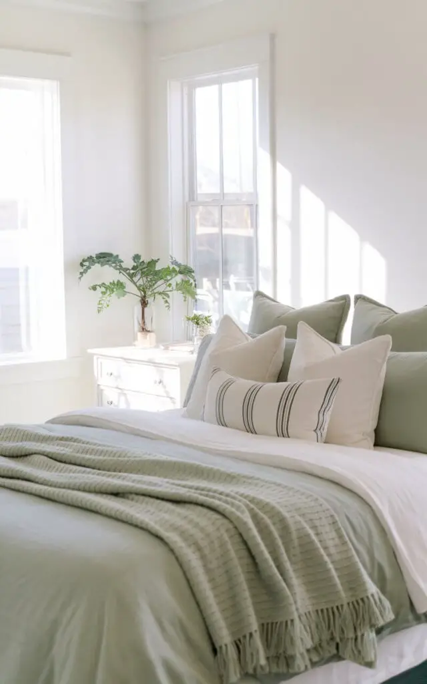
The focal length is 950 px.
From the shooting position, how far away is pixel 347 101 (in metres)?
4.46

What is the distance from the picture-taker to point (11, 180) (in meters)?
5.27

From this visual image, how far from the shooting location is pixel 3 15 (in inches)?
199

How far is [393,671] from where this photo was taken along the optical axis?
2.70 m

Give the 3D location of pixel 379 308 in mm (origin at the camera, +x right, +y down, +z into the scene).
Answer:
(631, -126, 3600)

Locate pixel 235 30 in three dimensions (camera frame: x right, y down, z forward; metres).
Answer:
(0.12, -1.65, 5.02)

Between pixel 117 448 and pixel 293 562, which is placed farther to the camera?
pixel 117 448

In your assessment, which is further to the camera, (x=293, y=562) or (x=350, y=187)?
(x=350, y=187)

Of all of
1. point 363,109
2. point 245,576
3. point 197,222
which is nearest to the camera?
point 245,576

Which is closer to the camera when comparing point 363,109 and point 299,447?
point 299,447

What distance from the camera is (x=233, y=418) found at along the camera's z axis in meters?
3.36

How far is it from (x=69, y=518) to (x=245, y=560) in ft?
1.55

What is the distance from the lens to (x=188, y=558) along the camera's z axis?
2.25 m

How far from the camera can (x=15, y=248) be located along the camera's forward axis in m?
5.30

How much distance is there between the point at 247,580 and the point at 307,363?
121 cm

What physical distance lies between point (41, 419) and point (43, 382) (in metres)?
0.22

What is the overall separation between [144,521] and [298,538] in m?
0.41

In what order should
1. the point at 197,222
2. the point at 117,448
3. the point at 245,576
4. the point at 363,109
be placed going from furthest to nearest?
the point at 197,222 → the point at 363,109 → the point at 117,448 → the point at 245,576

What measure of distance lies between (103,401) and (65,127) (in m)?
1.56

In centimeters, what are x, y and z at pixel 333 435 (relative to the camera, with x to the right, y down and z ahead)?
(41, 32, 321)

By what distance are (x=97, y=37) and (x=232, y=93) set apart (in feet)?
2.94

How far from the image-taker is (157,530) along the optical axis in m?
2.30

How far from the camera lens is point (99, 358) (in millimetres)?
5312
